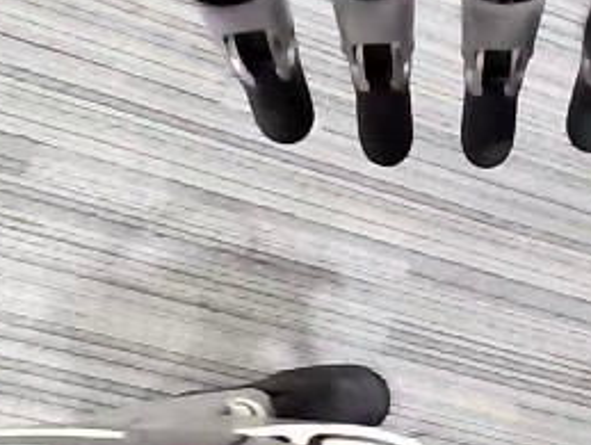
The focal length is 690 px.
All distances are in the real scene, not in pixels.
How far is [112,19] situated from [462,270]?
0.355 m

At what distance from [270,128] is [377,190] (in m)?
0.437

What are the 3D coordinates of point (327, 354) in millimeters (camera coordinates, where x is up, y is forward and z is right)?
(-113, 595, 27)

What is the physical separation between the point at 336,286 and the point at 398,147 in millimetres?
413

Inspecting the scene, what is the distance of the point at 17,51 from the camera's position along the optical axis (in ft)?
2.103

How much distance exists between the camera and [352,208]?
618 millimetres

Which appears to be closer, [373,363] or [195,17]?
[373,363]

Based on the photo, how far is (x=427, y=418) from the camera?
1.906 feet

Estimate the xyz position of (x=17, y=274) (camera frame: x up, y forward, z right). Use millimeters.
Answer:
(-45, 610, -211)

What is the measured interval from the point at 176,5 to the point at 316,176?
179 mm

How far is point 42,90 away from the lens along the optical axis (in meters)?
0.635

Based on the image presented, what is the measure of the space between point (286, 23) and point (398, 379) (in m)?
0.472

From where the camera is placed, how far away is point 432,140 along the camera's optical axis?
63.1 cm

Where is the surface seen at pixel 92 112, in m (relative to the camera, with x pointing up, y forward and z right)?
(0.084, 0.632, -0.156)

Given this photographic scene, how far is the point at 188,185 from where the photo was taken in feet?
2.040

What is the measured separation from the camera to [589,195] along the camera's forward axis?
62.0cm

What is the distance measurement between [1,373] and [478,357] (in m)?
0.382

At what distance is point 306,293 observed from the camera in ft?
1.984

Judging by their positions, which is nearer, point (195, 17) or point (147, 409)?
point (147, 409)

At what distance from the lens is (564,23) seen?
65.3 cm
